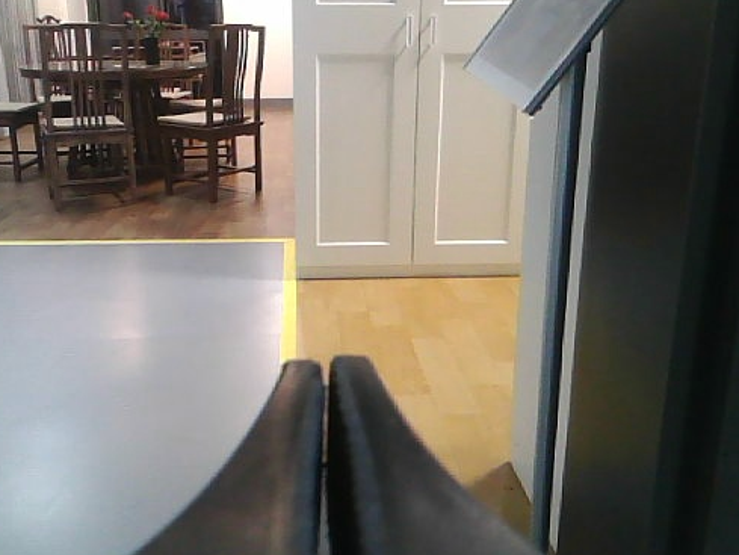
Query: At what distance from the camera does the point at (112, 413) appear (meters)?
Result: Maybe 2.041 m.
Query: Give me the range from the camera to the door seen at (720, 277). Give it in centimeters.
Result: That's 31.8 cm.
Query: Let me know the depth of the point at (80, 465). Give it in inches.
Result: Around 71.4 in.
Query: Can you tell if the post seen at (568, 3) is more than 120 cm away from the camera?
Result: no
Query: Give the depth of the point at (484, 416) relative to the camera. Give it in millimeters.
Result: About 2051 mm from the camera.
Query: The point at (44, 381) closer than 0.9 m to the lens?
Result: no
